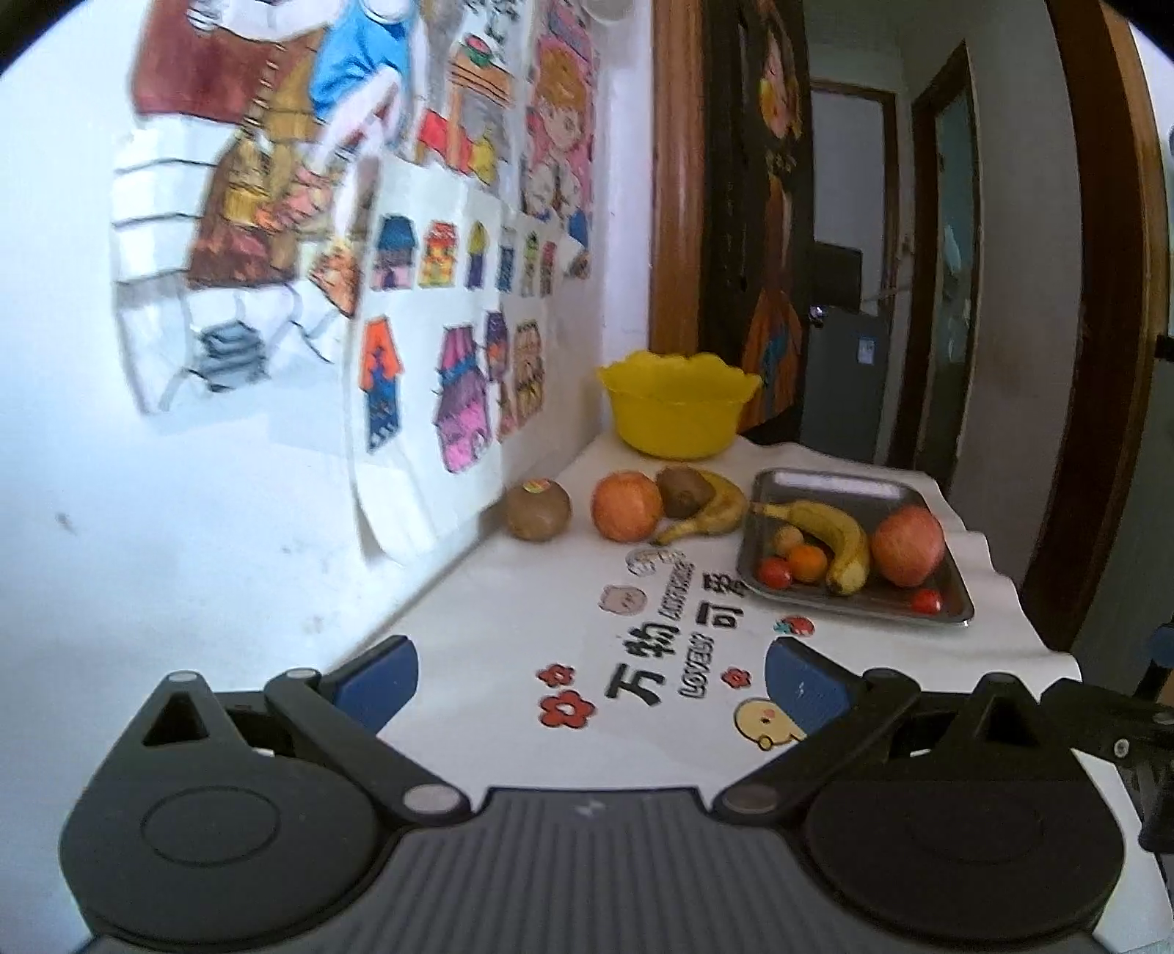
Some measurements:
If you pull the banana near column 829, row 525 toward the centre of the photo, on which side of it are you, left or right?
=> Left
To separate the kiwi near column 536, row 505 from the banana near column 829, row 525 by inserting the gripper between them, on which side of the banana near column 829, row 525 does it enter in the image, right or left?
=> Left
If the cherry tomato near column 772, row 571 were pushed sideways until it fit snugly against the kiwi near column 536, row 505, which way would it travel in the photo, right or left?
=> Left
